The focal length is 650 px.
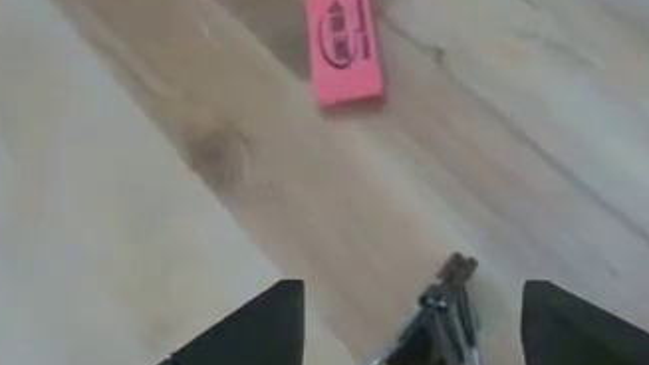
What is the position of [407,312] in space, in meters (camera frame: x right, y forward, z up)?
(0.022, 0.171, -0.035)

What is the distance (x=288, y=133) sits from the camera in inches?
7.84

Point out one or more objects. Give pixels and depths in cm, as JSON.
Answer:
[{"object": "flat pink rectangular eraser", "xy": [346, 36], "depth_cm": 19.8}, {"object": "tiny black binder clip", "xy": [435, 340], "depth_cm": 13.9}]

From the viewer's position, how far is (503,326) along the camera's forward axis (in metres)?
0.163

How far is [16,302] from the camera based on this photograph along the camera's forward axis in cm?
20.3

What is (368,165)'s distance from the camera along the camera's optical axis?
0.188 meters

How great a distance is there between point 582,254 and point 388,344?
5.6cm

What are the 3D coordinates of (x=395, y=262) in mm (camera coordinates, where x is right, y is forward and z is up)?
(20, 176, -22)

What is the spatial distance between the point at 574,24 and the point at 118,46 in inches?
5.97

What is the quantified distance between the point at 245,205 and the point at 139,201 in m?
0.035

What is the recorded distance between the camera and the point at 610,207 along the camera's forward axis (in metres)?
0.166

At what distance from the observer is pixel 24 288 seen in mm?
204

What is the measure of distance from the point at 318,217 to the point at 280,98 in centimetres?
4.2

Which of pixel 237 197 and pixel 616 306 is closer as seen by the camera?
pixel 616 306

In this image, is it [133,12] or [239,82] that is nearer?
[239,82]

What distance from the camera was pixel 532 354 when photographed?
0.099 m

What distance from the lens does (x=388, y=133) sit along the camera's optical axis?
190 millimetres

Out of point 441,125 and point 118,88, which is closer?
point 441,125
